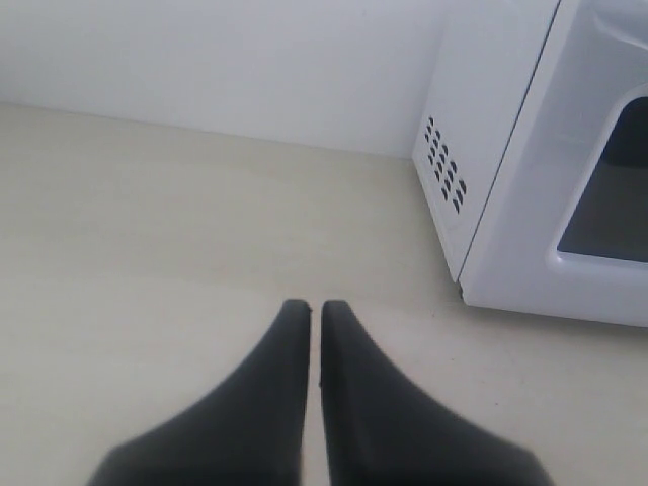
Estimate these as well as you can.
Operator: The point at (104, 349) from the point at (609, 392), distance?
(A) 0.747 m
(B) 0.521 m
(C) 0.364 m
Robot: C
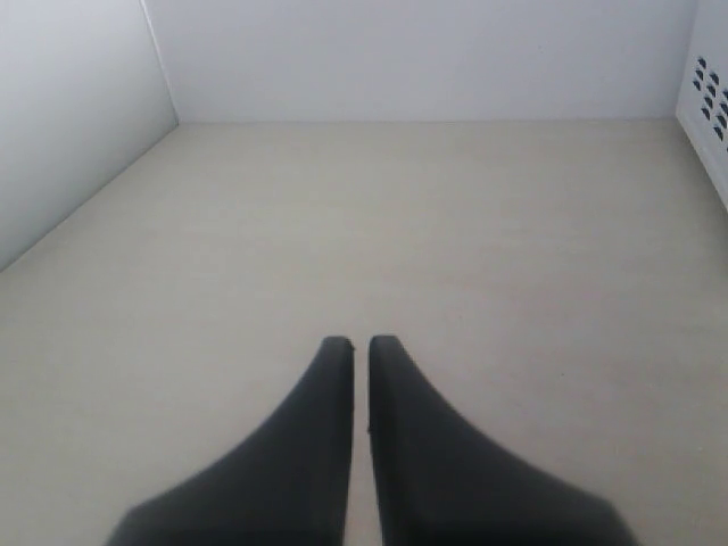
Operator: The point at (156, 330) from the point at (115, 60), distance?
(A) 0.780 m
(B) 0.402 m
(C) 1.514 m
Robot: B
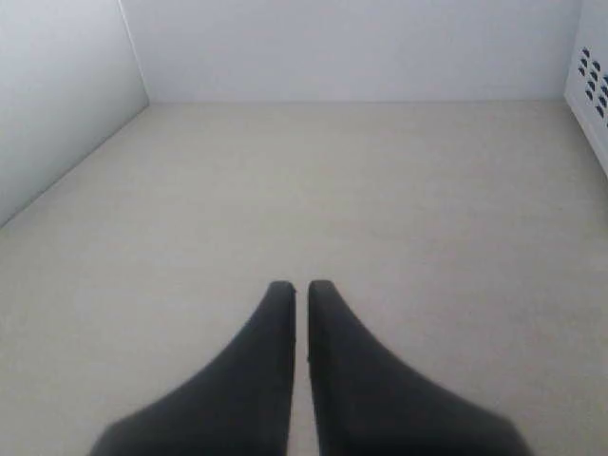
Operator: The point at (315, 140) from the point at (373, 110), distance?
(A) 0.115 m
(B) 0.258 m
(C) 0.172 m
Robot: A
